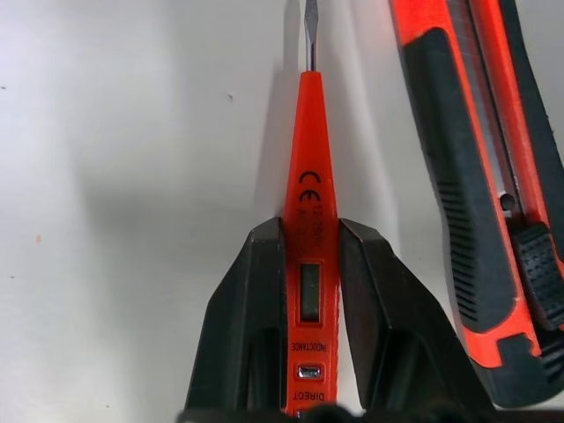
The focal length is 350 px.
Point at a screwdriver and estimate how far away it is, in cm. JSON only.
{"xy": [310, 224], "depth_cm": 9.6}
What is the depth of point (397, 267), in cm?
7.4
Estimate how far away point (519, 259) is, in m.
0.094
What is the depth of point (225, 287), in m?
0.071
